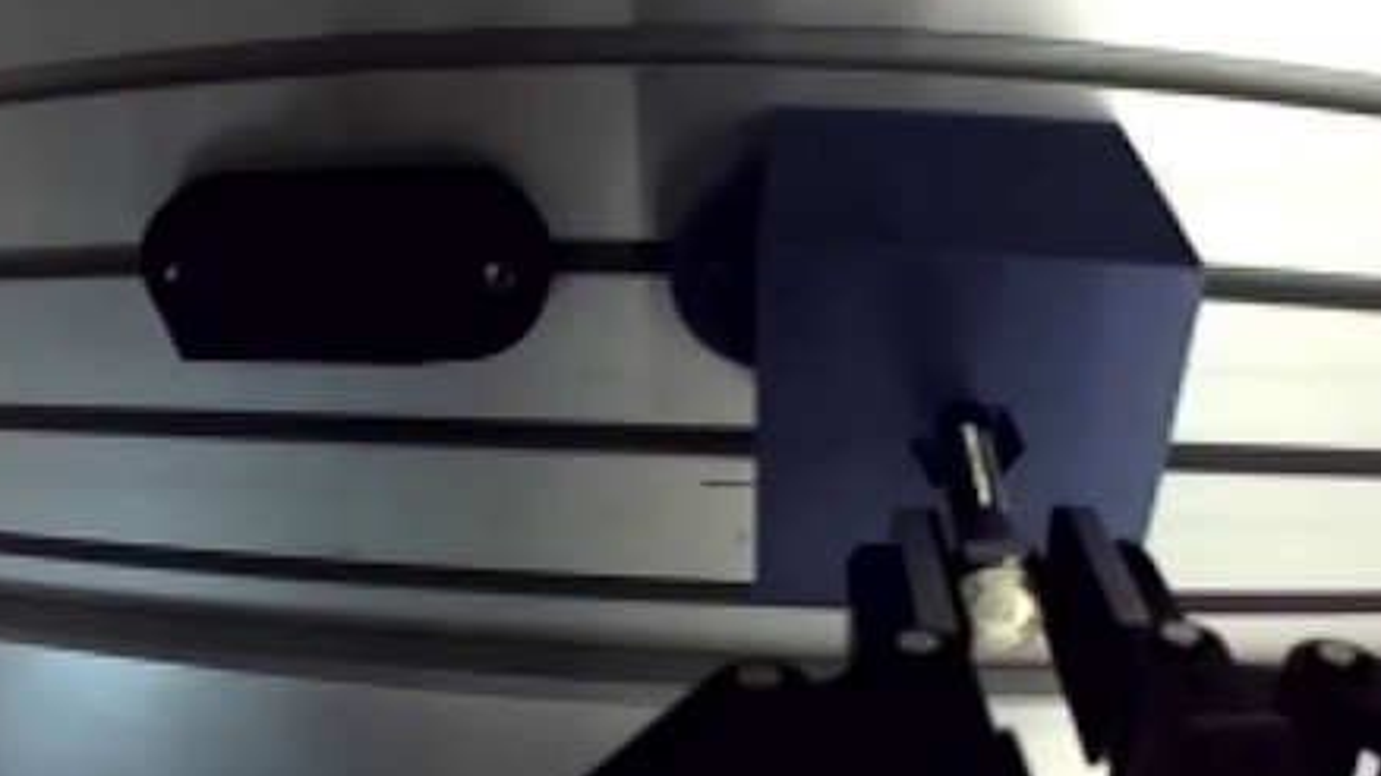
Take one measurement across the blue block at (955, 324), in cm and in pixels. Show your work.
Physical size ≈ 7.9 cm
Edge pixels: (749, 367), (1206, 273)
Size in pixels = √((1206 - 749)² + (367 - 273)²) = 467 px
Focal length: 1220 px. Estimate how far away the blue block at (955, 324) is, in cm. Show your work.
Depth = focal length · physical size / size in pixels = 1220 · 7.9 / 467 = 20.6 cm
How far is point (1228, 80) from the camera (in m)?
0.246
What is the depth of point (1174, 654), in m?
0.132
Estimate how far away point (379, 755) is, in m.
0.359
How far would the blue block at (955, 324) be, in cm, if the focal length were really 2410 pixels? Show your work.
Depth = focal length · physical size / size in pixels = 2410 · 7.9 / 467 = 40.8 cm
